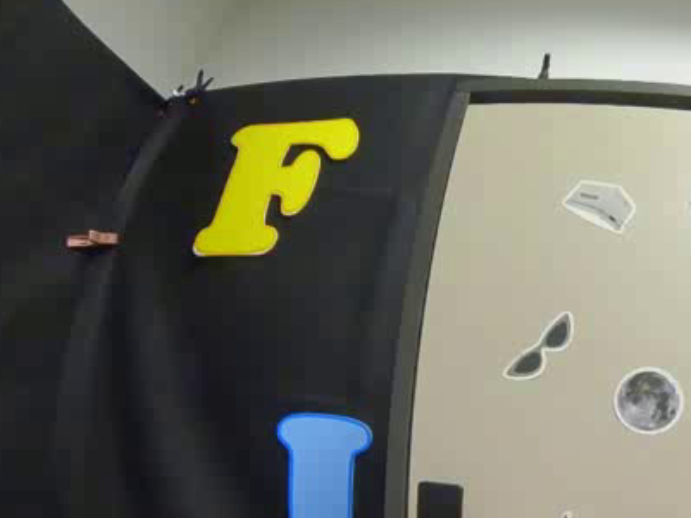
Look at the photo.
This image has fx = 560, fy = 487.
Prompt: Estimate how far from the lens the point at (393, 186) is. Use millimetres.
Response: 1094 mm

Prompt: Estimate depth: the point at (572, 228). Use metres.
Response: 0.382 m

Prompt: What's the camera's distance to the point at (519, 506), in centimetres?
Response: 32.5 cm

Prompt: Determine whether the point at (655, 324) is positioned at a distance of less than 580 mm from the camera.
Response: yes

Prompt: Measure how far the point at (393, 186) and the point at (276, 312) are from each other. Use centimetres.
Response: 33.9 cm

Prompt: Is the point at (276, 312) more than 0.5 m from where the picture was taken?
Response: yes

